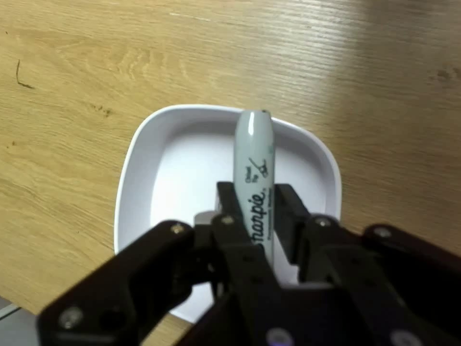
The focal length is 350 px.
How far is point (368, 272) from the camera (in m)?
0.093
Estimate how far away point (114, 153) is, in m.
0.373
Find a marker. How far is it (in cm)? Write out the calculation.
Pixel: (254, 148)
Edge pixels: (234, 187), (273, 187)
Span in the image = 273 − 234 = 39 px
Real span ≈ 1.7 cm
Depth = focal length × real span / span in the image = 350 × 1.7 / 39 = 15.3 cm
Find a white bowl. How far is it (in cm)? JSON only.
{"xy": [137, 190], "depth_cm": 32.6}
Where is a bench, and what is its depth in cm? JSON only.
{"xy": [18, 144], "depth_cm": 41.7}
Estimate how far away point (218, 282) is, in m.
0.106
